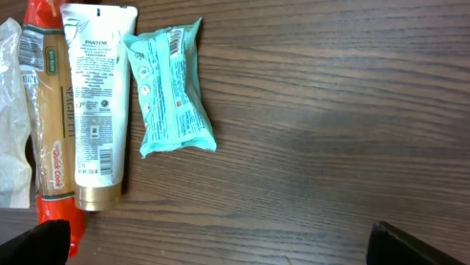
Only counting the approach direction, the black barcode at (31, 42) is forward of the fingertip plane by 9.6in.
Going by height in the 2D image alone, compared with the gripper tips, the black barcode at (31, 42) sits higher.
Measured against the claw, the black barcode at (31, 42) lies left.
